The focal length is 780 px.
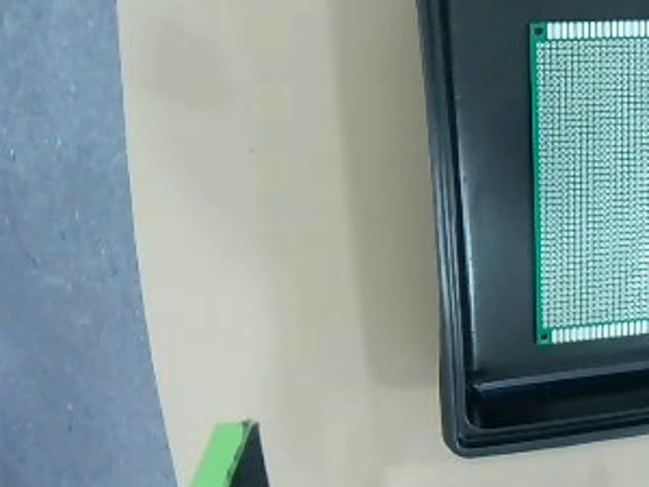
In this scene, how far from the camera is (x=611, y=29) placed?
24.8 centimetres

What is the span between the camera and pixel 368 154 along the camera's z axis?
0.886ft

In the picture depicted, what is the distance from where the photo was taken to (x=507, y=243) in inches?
10.86

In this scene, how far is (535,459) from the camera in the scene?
12.09 inches

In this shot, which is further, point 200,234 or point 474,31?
point 200,234

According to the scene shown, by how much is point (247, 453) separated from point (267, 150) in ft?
0.469

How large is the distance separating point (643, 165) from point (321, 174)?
0.116 metres

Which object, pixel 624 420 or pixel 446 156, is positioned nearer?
pixel 446 156

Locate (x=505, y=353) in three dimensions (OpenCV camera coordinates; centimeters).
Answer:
(6.8, 4.2, 29.0)

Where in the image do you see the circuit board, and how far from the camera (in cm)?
(637,187), 26.6 cm

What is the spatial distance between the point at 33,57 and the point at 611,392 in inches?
42.56

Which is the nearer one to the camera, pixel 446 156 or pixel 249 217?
pixel 446 156

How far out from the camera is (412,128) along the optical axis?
266 mm

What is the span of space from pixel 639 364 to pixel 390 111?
139 mm

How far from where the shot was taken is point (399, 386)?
29.9 centimetres

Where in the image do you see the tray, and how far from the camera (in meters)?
[446, 213], 0.243 meters

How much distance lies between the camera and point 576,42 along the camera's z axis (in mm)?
251

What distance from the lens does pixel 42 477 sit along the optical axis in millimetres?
1395

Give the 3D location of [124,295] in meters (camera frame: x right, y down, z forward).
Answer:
(-0.329, 0.086, 1.254)
